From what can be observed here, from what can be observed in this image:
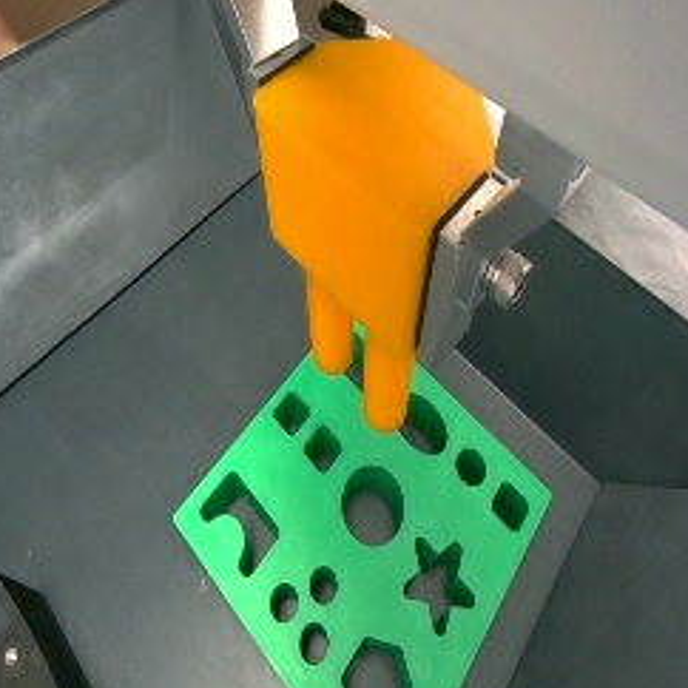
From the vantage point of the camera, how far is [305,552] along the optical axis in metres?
0.357

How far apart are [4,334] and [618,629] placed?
0.602 m

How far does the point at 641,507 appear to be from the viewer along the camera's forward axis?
1.288 feet

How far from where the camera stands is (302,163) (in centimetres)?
13.4

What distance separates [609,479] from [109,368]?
520mm

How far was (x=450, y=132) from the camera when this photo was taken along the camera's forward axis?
0.129 m

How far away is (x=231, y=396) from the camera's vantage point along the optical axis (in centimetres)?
46.8

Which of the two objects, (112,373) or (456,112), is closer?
(456,112)

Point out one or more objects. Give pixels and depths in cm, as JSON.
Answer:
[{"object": "green board", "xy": [368, 558], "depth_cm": 35.7}]

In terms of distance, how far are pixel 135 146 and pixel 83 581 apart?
0.359m

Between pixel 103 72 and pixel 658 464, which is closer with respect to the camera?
pixel 658 464

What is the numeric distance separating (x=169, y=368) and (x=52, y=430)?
0.121 meters

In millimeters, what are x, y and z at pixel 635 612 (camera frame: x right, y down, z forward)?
(223, 155, 341)

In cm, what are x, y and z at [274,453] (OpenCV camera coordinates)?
(-6.1, 7.2, 39.1)

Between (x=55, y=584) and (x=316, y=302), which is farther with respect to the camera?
(x=55, y=584)

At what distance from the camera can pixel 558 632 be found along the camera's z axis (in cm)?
36.6

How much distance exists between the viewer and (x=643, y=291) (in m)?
0.350

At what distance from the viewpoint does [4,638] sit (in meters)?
0.362
